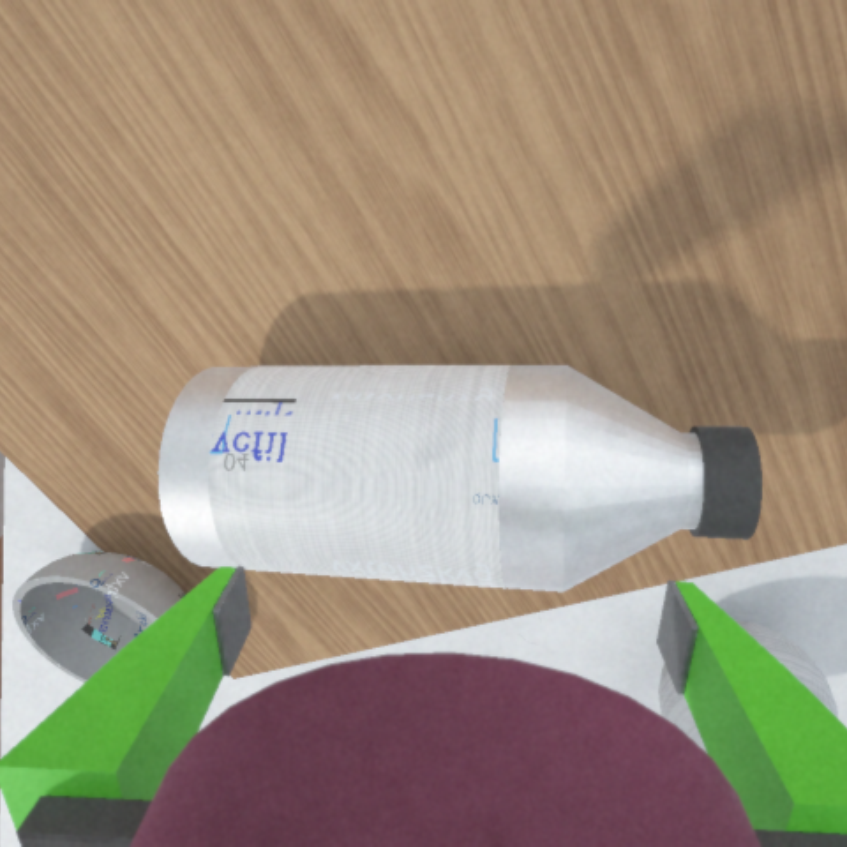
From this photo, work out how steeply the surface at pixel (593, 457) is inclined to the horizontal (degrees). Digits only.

55

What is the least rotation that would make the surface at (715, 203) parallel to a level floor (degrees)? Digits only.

0

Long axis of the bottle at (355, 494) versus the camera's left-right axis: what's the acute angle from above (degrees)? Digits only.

7

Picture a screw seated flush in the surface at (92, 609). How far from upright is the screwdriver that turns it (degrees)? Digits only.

41

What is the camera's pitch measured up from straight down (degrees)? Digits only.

35

